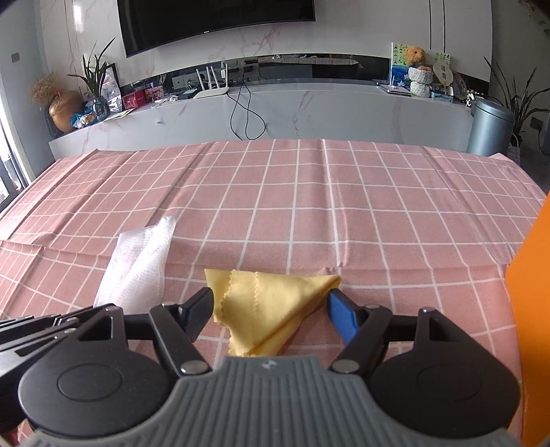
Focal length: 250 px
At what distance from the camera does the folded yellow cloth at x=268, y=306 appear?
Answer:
The folded yellow cloth at x=268, y=306 sits about 143 mm away.
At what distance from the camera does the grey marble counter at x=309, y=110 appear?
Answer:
The grey marble counter at x=309, y=110 sits about 1214 mm away.
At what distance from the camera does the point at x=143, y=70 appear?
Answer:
The point at x=143, y=70 sits about 1378 mm away.
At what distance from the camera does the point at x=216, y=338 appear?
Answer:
The point at x=216, y=338 sits about 154 mm away.
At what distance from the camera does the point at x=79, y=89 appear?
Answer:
The point at x=79, y=89 sits about 1462 mm away.
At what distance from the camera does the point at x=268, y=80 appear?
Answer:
The point at x=268, y=80 sits about 1367 mm away.
